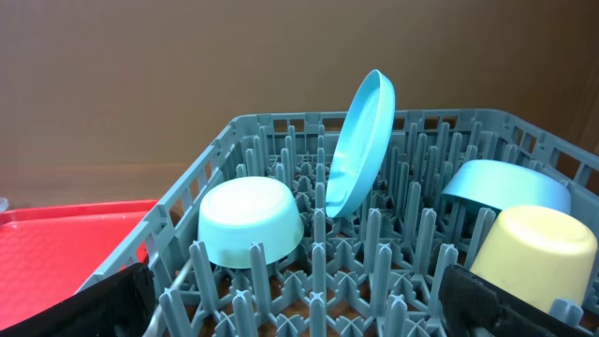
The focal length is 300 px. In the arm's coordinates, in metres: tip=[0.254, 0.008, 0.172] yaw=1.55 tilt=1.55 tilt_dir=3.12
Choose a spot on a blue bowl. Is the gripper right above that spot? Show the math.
Blue bowl: pixel (493, 183)
Going straight down, the gripper lands: below the image
Offset right in the image ≈ 0.185 m
Offset up in the image ≈ 0.186 m
Image right, in the arm's axes = (cos(yaw), sin(yaw)) = (cos(1.55), sin(1.55)) = (0.021, 1.000)
Image up, in the arm's axes = (-sin(yaw), cos(yaw)) = (-1.000, 0.021)
Move = offset right · image right + offset up · image up = 0.185 · (0.021, 1.000) + 0.186 · (-1.000, 0.021) = (-0.182, 0.189) m
Target = tip + move = (0.254, 0.008) + (-0.182, 0.189) = (0.072, 0.197) m
Length of the move = √((-0.182)² + 0.189²) = 0.262 m
Lined up (within 0.02 m)? 0.262 ≥ 0.02, so no
